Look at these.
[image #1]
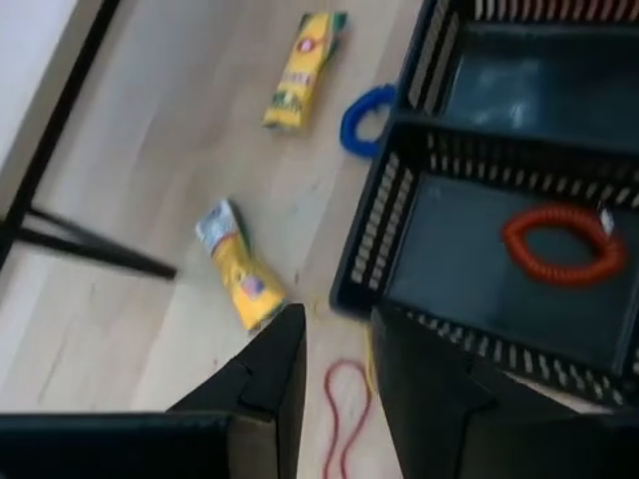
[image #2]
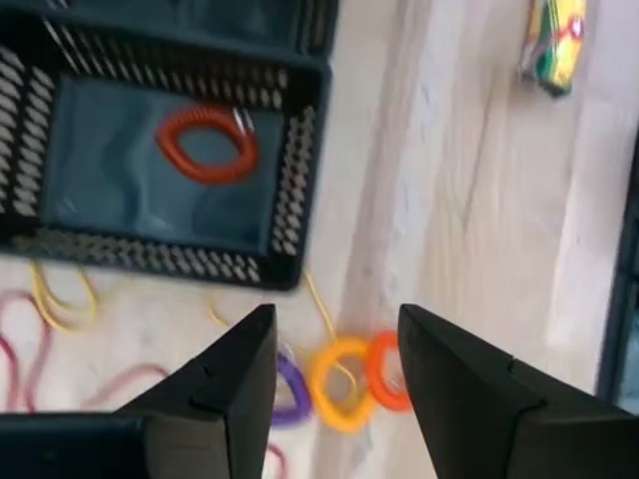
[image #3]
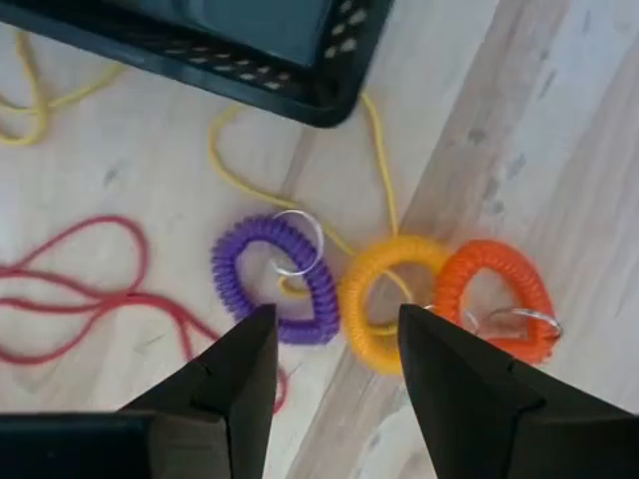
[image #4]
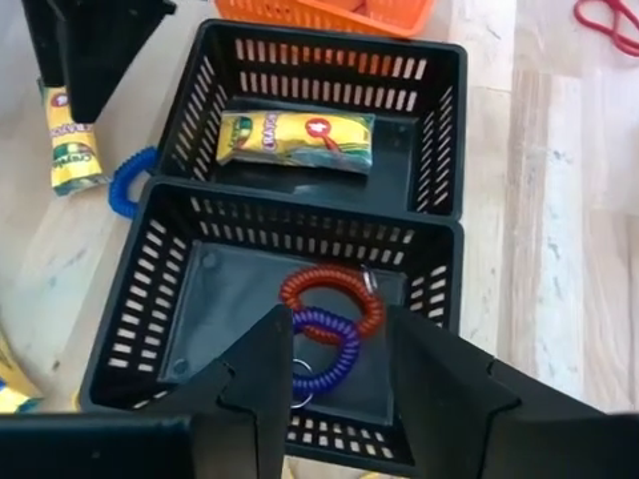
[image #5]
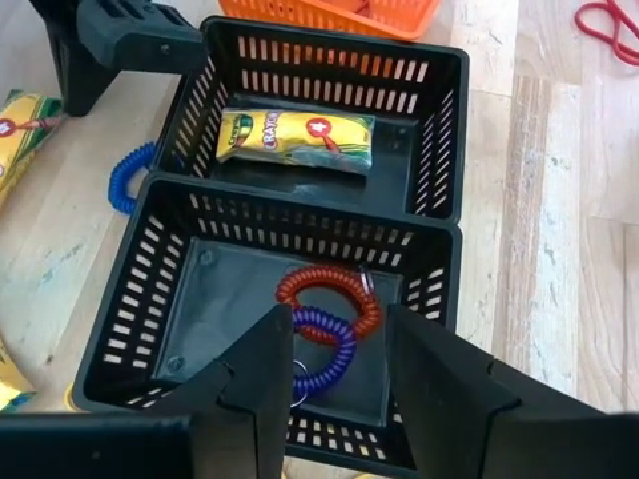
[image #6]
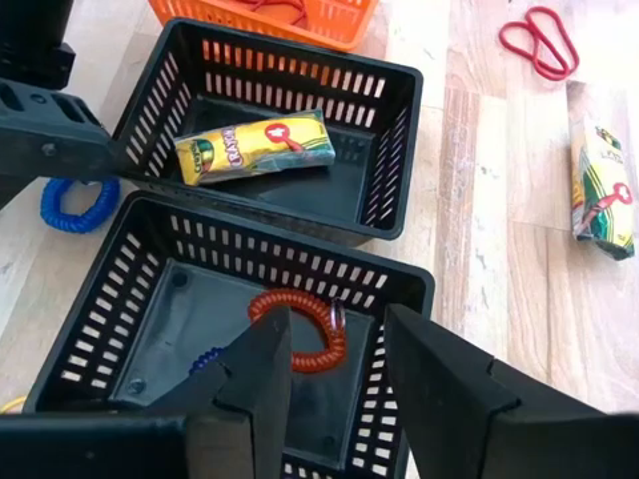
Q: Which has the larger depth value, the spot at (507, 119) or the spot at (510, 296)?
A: the spot at (507, 119)
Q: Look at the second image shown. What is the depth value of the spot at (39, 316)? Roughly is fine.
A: about 23 centimeters
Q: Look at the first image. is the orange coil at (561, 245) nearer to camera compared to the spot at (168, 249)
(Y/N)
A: Y
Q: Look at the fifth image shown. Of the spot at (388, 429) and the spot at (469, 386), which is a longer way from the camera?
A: the spot at (388, 429)
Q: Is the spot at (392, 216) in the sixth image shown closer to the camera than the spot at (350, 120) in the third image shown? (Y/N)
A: N
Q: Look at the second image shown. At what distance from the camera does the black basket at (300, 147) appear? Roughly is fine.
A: about 22 centimeters
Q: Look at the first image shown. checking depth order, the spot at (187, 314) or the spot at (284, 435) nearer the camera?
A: the spot at (284, 435)
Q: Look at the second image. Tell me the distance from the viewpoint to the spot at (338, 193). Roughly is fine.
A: about 26 centimeters
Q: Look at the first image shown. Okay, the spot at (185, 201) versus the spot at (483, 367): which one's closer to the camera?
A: the spot at (483, 367)
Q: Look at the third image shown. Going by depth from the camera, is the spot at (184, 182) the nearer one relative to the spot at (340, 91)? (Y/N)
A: N
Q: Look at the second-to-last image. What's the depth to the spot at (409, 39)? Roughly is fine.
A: about 25 centimeters
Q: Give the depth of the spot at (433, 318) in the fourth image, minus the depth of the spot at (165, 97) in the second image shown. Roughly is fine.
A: -3 centimeters
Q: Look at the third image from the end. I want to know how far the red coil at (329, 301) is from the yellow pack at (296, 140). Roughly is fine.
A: about 10 centimeters
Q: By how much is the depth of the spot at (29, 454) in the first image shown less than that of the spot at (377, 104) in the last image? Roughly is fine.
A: 24 centimeters
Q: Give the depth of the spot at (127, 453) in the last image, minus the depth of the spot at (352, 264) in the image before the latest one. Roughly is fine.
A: -21 centimeters
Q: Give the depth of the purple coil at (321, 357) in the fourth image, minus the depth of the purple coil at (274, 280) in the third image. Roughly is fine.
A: 6 centimeters
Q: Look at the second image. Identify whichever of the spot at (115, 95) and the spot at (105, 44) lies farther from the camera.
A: the spot at (115, 95)
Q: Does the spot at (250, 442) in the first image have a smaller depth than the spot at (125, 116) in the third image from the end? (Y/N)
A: Y
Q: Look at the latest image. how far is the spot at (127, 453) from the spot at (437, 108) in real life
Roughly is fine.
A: about 32 centimeters
